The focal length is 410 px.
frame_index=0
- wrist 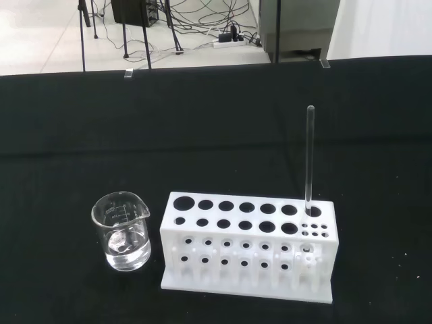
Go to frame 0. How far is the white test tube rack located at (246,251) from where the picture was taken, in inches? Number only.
21.5
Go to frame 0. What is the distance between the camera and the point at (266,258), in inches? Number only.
21.6
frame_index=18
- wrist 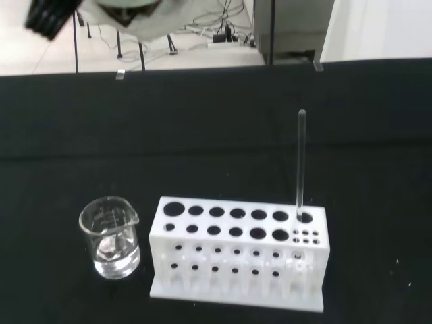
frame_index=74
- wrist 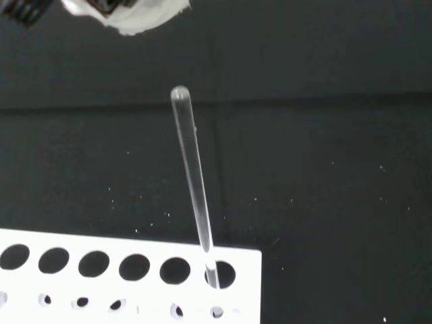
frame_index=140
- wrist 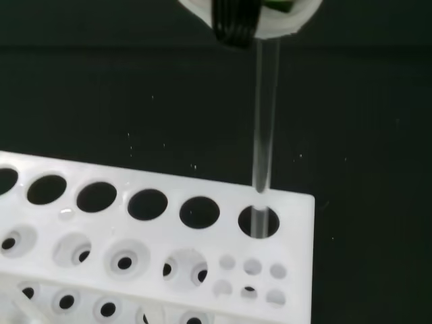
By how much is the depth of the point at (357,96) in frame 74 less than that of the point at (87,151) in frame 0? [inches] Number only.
10.9
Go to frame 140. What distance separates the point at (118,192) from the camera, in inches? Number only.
8.9
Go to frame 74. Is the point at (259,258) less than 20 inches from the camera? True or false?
true
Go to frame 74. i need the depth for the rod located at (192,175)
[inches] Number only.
8.1
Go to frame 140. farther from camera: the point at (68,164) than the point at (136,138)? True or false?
false
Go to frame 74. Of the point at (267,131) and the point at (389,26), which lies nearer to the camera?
point at (267,131)
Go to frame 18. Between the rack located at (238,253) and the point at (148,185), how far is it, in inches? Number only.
10.1
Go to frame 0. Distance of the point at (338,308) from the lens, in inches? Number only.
21.4
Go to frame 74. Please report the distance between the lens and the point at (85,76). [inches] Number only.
21.6
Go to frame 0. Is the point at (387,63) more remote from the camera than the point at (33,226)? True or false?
true
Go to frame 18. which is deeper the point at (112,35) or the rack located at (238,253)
point at (112,35)
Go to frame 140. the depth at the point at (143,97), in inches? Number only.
15.8
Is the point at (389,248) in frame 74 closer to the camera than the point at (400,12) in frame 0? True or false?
true
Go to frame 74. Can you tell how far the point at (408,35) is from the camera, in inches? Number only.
24.2
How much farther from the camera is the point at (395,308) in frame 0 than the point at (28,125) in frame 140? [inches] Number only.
6.4
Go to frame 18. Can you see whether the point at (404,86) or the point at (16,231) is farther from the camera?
point at (404,86)
